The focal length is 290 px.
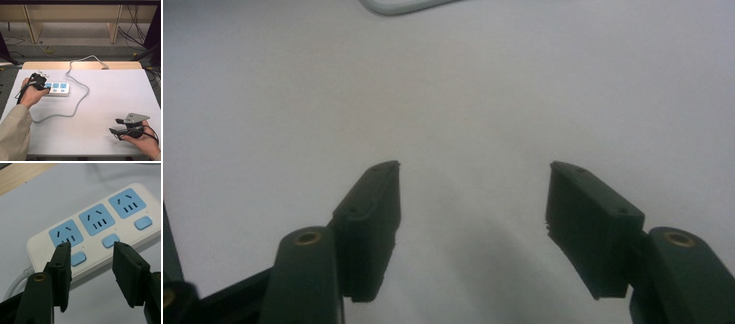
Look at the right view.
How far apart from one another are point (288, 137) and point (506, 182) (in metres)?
0.14

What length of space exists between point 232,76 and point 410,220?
0.18 meters

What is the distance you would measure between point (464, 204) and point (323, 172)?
3.25 inches

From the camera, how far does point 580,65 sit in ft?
0.67

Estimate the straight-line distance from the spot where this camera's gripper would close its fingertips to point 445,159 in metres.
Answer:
0.06

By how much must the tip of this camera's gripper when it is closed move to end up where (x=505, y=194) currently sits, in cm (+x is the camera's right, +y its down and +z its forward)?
(2.1, 0.9, 4.3)

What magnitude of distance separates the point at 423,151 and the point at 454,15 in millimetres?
133

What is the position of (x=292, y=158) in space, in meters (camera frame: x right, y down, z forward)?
(-0.092, -0.003, 0.174)

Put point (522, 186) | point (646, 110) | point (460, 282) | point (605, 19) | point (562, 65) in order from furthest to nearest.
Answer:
point (605, 19), point (562, 65), point (646, 110), point (522, 186), point (460, 282)

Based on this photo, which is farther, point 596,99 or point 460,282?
point 596,99

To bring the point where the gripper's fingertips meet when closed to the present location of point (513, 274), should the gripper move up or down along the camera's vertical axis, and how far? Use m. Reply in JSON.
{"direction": "down", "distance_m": 0.044}

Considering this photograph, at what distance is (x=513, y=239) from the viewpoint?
0.471 ft

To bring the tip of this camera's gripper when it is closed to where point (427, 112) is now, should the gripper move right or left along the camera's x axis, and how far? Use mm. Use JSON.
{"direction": "left", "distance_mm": 22}

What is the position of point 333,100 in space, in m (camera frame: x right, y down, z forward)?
(-0.077, -0.042, 0.197)

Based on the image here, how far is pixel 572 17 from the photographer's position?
23.0 cm

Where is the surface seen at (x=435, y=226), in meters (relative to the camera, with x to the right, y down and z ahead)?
(-0.006, 0.032, 0.149)

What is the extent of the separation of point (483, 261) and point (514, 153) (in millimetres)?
64

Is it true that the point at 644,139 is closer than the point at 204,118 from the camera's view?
Yes

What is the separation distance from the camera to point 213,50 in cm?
23.1

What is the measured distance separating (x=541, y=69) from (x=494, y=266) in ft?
0.45

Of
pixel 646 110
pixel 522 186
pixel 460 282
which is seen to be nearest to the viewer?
pixel 460 282

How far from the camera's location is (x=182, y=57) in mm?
228

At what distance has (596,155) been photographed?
0.543 feet

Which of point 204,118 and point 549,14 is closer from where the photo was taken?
point 204,118

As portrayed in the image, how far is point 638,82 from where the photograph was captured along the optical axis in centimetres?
19.3

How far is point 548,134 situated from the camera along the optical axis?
6.87 inches

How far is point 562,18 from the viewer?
0.755 ft
